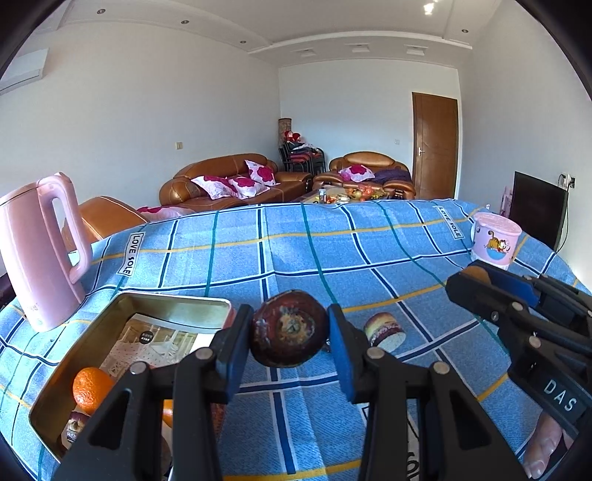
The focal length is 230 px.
From the lens, the desk at (333, 244) is about 1.2 feet away.
Comparing how far the point at (332, 175) and the point at (455, 358) are from the camera, the nearer is the point at (455, 358).
The estimated depth of the point at (197, 134) from the camera is 8.0 feet.
From the lens, the dark red round fruit at (290, 332) is about 0.3 feet away.
The straight-line distance between the desk at (333, 244) and the point at (355, 136) is 13.3 feet.
The 3D distance between the point at (332, 175) and the dark red round fruit at (290, 332) comes to 11.3 feet.
From where the picture was taken, the point at (415, 221) is about 1.3 feet away.
A straight line from the point at (197, 134) to the point at (295, 75) would be 8.6 feet long.
